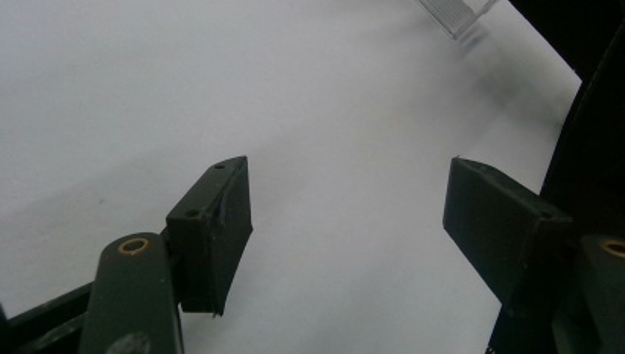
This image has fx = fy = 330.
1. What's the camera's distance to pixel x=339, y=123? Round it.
21 centimetres
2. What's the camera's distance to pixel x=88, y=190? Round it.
13 centimetres
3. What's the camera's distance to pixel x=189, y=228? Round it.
7 centimetres
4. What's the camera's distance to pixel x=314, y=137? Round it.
20 centimetres
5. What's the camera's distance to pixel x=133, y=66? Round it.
16 centimetres
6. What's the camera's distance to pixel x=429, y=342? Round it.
18 centimetres
